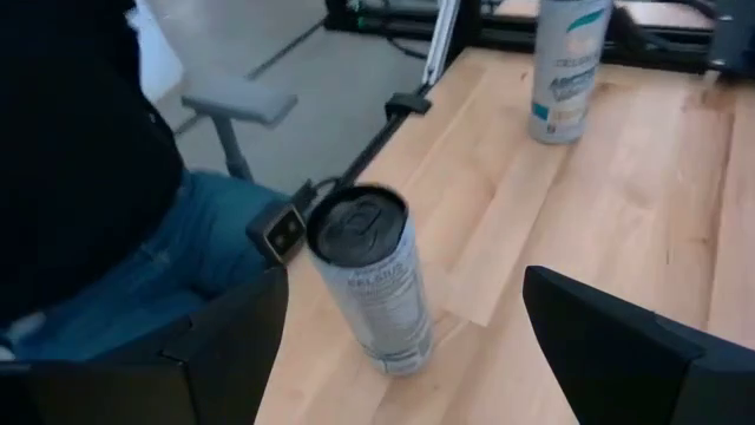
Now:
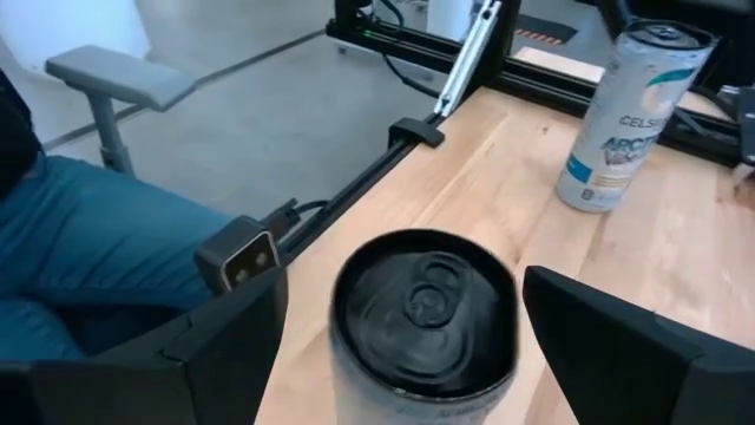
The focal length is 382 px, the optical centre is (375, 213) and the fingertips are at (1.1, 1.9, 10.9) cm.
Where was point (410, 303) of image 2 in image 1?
[348, 225]
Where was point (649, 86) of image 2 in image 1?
[569, 32]
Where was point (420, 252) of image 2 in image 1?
[358, 197]
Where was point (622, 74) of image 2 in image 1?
[547, 26]
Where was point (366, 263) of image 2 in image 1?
[325, 213]
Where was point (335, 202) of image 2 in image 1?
[345, 177]
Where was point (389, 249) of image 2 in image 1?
[340, 199]
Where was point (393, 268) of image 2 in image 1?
[340, 209]
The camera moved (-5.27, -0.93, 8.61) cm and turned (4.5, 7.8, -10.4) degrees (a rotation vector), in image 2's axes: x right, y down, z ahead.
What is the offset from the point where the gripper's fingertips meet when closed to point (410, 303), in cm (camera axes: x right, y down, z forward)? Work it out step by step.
Same point in image 1: (348, 225)
Lens distortion: small
With the camera's turn undone = (348, 225) rotated by (-4.5, -7.8, 10.4) degrees = (290, 246)
Shift in x = 290 - 410 = -120 px
Pixels from centre = 290 - 375 = -85 px
Depth = (focal length · move right - pixels from centre · move ahead) / shift = (382 · (-5.27) - (-85) · 8.61) / (-120) = (-2013.14 - (-731.85)) / (-120) = -1281.29 / (-120) = 10.7 cm
Right of the camera = (x - centre x) · depth / focal length = (410 - 375) · 10.7 / 382 = 1.0 cm
Down from the camera = (y - centre y) · depth / focal length = (303 - 213) · 10.7 / 382 = 2.5 cm
Offset = (right, down, depth) - fingertips = (1.0, 2.5, 10.7) - (1.1, 1.9, 10.9) = (-0.1, 0.6, -0.2) cm
Would the fingertips close on that exact spot? yes
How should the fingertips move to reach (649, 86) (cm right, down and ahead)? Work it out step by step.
Same point in image 1: (569, 32)
Lens distortion: small
With the camera's turn undone = (569, 32) rotated by (-4.5, -7.8, 10.4) degrees = (527, 107)
Shift in x = 527 - 649 = -122 px
Pixels from centre = 527 - 375 = 152 px
Depth = (focal length · move right - pixels from centre · move ahead) / shift = (382 · (-5.27) - 152 · 8.61) / (-122) = (-2013.14 - 1308.72) / (-122) = -3321.86 / (-122) = 27.2 cm
Right of the camera ≈ 19.9 cm
Down from the camera ≈ -9.2 cm
Offset = (right, down, depth) - fingertips = (19.9, -9.2, 27.2) - (1.1, 1.9, 10.9) = (18.8, -11.1, 16.3) cm
Would the fingertips close on that exact spot? no
